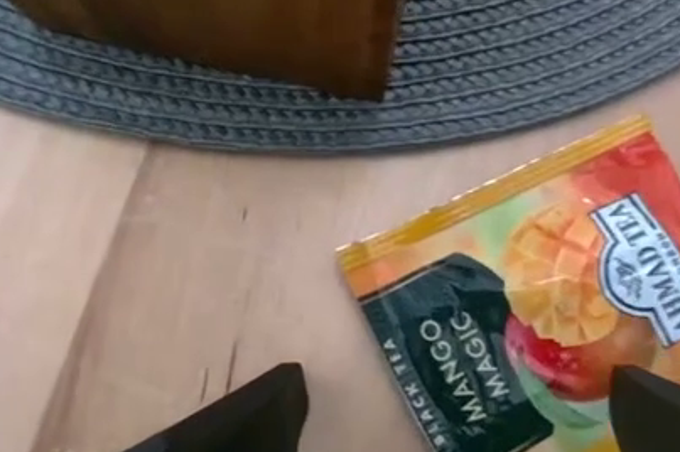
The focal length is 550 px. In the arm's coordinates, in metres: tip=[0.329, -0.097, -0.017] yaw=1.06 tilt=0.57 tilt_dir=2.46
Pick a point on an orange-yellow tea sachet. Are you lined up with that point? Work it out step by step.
Orange-yellow tea sachet: pixel (549, 282)
Spot straight below the gripper: (459, 393)
Error right in the picture ~ 0.015 m
Error up in the picture ~ 0.020 m
Picture right, in the arm's axes = (cos(yaw), sin(yaw)) = (cos(1.06), sin(1.06)) = (0.489, 0.872)
Picture up, in the arm's axes = (-sin(yaw), cos(yaw)) = (-0.872, 0.489)
Move = error right * picture right + error up * picture up = 0.015 * (0.489, 0.872) + 0.020 * (-0.872, 0.489) = (-0.010, 0.023) m
New position = tip + move = (0.329, -0.097) + (-0.010, 0.023) = (0.319, -0.074) m
Length of the move = sqrt((-0.010)**2 + 0.023**2) = 0.025 m
Lined up (within 0.02 m)? 0.025 >= 0.02, so no
